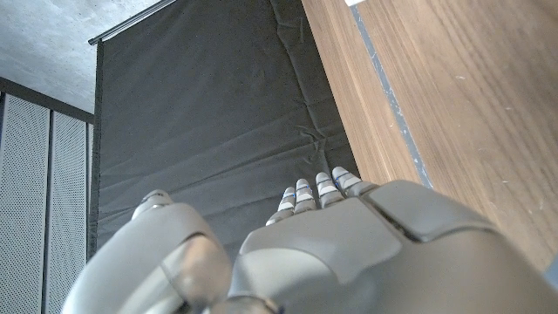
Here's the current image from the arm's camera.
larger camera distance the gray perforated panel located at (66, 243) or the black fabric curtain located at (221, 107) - The gray perforated panel
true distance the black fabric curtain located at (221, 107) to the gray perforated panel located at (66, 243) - 123.7 cm
